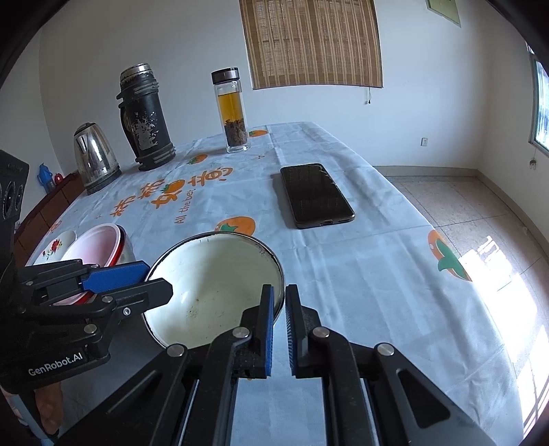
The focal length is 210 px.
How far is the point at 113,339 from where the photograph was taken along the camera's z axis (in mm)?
147

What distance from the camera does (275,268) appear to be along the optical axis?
0.14 m

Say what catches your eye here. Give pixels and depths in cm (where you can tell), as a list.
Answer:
- white plate [58,242]
- tea bottle [233,110]: 42.9 cm
- desk [360,274]: 18.5 cm
- black flask [146,117]: 42.8 cm
- enamel bowl [213,285]: 17.0 cm
- steel kettle [93,154]

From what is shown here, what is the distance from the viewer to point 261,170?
0.38 meters

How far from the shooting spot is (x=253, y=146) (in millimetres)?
508

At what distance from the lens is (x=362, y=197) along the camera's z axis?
27.8 cm

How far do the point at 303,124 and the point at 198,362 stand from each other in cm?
74.5

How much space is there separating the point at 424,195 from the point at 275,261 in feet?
7.04

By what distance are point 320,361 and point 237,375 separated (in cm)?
3.1

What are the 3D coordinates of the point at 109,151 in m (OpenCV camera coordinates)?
(-0.587, -0.299, 0.519)

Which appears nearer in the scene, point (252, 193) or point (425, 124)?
point (252, 193)

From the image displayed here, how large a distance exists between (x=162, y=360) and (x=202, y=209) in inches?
10.58

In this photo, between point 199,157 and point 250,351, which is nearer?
point 250,351

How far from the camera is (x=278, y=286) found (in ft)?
0.44

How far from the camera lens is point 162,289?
121mm

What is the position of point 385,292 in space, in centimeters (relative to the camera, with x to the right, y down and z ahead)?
(9.7, 5.1, 16.6)

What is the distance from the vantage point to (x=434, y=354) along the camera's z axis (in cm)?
11.2

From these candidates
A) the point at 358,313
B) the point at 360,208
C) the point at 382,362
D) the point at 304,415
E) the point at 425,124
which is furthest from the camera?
the point at 425,124
